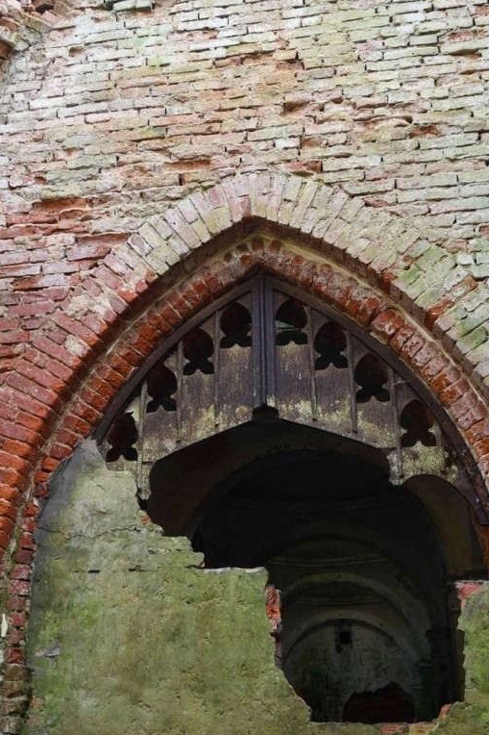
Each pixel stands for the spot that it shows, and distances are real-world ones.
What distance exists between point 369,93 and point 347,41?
1.36 feet

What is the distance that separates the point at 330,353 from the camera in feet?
18.2

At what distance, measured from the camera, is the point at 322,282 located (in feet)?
17.2

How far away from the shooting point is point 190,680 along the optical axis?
4484 millimetres

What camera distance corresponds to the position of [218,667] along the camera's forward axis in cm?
451

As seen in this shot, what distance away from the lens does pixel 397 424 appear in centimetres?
499

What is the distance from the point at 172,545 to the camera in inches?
188

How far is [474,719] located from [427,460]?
4.29 ft

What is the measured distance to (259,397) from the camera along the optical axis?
5.12 meters

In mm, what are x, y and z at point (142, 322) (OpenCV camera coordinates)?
(-584, -254, 5213)

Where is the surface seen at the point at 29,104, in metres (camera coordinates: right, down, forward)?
(-1.35, -1.65, 5.74)

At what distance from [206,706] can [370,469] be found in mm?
4267

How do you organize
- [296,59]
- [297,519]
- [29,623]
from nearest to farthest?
[29,623], [296,59], [297,519]

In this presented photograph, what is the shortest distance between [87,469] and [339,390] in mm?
1462

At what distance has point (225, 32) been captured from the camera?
19.1 feet

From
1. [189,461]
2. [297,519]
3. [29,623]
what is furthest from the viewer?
[297,519]

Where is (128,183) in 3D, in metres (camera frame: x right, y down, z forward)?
(-0.69, -1.09, 5.42)

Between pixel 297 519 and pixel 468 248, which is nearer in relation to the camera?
pixel 468 248

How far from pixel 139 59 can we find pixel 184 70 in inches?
12.5

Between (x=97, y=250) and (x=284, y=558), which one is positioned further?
(x=284, y=558)

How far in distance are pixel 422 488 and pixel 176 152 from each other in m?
3.30

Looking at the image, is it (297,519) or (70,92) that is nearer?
(70,92)

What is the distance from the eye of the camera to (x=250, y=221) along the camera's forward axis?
17.2 feet
